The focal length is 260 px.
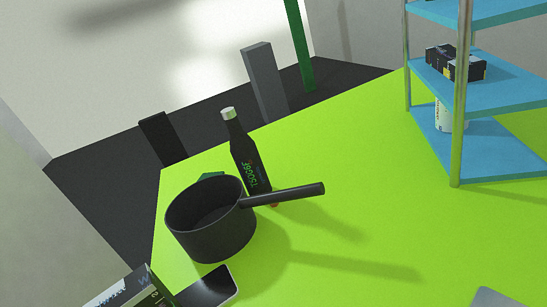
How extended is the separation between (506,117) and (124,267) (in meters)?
1.343

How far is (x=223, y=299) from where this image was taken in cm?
43.6

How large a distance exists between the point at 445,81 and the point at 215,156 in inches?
27.04

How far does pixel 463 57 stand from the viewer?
1.244 ft

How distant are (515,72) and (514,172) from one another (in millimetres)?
185

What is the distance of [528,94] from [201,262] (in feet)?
2.111

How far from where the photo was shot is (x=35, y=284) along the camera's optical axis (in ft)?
2.134

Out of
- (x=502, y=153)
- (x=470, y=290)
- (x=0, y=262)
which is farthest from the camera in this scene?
(x=0, y=262)

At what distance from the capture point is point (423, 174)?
554 millimetres

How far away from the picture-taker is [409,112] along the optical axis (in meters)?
0.782

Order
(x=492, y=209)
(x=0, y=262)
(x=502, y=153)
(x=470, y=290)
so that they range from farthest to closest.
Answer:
(x=0, y=262) > (x=502, y=153) > (x=492, y=209) > (x=470, y=290)

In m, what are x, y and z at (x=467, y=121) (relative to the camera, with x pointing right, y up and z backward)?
(0.443, 0.073, -0.601)

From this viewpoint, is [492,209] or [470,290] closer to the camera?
[470,290]

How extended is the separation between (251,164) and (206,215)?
179 mm

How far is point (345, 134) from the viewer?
78.2 cm

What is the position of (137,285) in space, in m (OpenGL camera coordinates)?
(-0.154, -0.150, -0.298)

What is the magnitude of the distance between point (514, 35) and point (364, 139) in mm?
2115

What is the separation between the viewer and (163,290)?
326 mm

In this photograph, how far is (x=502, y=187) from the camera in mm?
470

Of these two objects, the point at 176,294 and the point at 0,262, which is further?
the point at 0,262

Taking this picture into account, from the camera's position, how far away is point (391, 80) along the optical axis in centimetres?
103.1

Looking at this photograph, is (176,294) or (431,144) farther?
(431,144)

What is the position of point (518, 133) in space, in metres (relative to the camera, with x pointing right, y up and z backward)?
(0.536, 0.045, -0.575)
